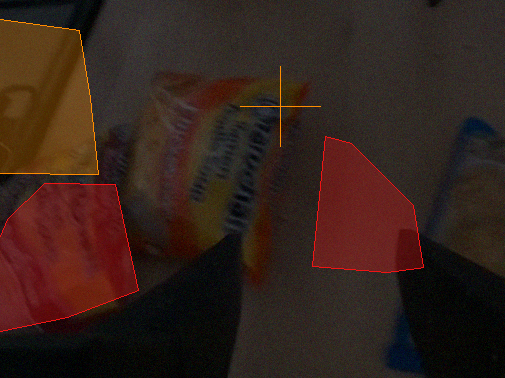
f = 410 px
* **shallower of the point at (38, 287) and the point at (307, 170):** the point at (38, 287)
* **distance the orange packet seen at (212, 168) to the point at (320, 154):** 7.5 centimetres
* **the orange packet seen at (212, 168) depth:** 22.3 centimetres
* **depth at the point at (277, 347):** 21.3 centimetres
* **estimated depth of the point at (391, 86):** 27.1 centimetres
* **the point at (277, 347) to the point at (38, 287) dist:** 12.7 centimetres
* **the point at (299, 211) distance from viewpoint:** 24.6 centimetres
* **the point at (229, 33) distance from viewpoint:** 33.1 centimetres
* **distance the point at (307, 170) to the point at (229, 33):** 14.6 centimetres
